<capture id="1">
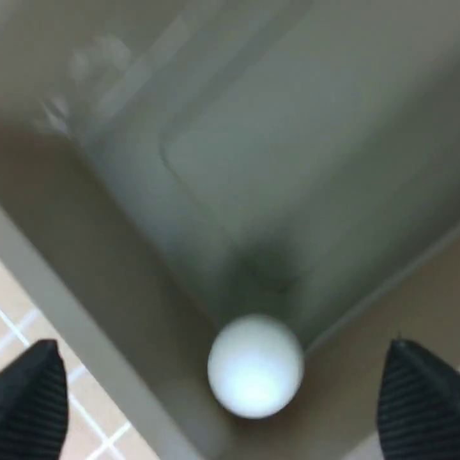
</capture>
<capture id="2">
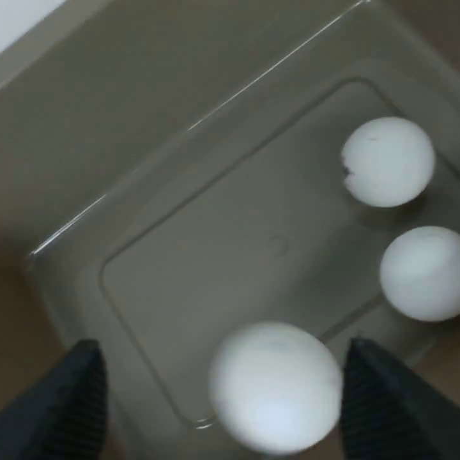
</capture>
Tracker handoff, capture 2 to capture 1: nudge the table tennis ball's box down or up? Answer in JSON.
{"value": "down"}

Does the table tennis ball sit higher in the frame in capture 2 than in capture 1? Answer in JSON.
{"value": "yes"}

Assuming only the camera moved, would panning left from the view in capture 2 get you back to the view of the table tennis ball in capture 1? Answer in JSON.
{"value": "no"}

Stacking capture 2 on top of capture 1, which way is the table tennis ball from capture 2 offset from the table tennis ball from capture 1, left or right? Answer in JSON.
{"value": "right"}

